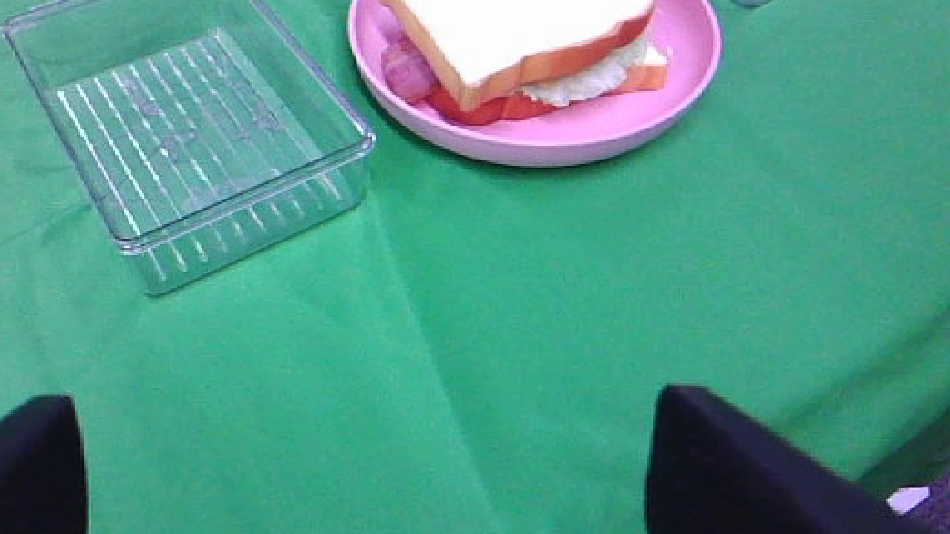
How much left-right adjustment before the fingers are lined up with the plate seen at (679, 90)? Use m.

0.183 to the right

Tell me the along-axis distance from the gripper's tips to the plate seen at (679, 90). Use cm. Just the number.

39.4

